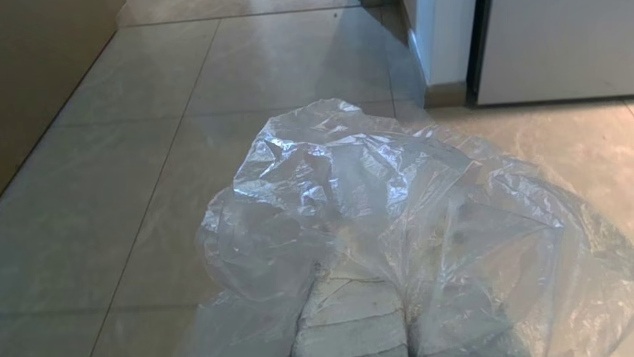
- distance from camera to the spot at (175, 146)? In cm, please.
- Roughly 124.1 cm.
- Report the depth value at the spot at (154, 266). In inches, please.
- It's roughly 37.8 in from the lens.
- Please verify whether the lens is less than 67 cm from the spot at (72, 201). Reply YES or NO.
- NO
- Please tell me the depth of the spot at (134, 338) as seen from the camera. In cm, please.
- Roughly 85.0 cm from the viewpoint.
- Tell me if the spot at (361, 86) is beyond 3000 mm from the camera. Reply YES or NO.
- NO
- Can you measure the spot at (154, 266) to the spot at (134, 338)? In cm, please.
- Close to 15.6 cm.
